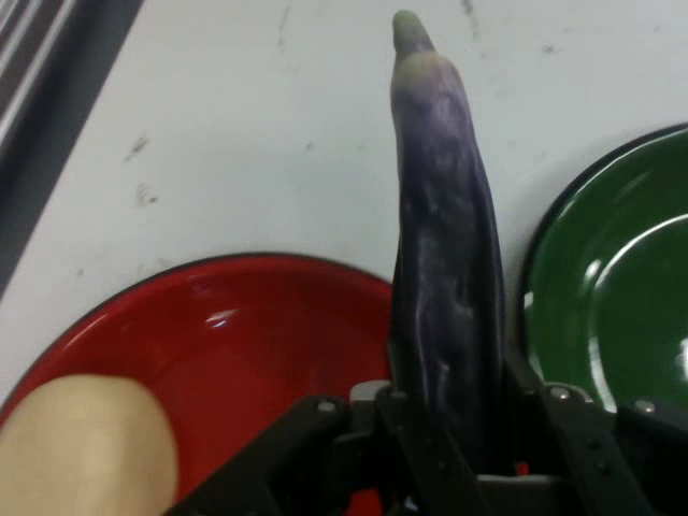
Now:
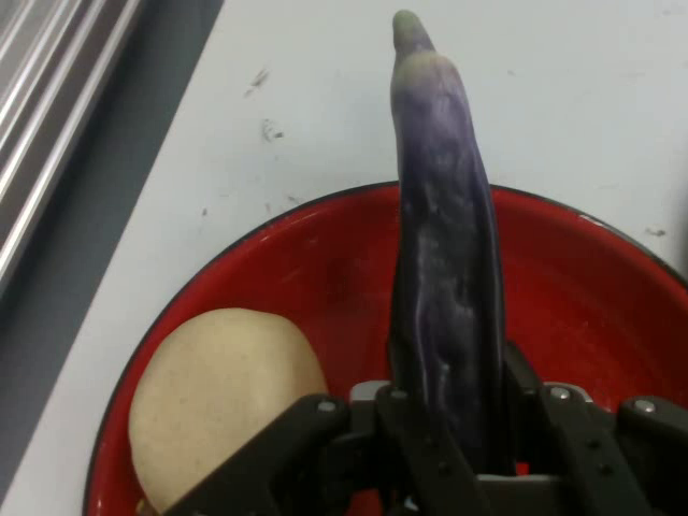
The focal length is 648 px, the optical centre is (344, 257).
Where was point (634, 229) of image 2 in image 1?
hidden
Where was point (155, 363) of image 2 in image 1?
[4, 429]
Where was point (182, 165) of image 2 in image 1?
[63, 226]
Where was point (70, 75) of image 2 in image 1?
out of view
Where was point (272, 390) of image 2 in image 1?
[99, 455]
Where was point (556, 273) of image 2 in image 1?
[375, 336]
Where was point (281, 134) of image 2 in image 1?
[155, 198]
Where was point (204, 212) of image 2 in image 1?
[80, 272]
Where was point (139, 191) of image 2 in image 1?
[22, 251]
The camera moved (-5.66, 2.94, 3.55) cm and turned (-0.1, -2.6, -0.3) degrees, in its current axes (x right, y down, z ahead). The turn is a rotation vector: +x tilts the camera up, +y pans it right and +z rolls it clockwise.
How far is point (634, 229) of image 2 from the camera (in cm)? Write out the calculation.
In image 1: hidden, so can't triangulate
Depth by eye ≈ 28.4 cm
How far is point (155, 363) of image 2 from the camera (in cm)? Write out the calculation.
In image 1: (4, 429)
Lens distortion: small
Corrected for the turn = (4, 429) rotated by (0.1, 2.6, 0.3) degrees = (40, 422)
Shift in x = 40 - 155 = -115 px
Pixels from centre = 40 - 344 = -304 px
Depth = (focal length × move right - pixels from centre × move ahead) / shift = (648 × (-5.66) - (-304) × 3.55) / (-115) = (-3667.68 - (-1079.2)) / (-115) = -2588.48 / (-115) = 22.5 cm
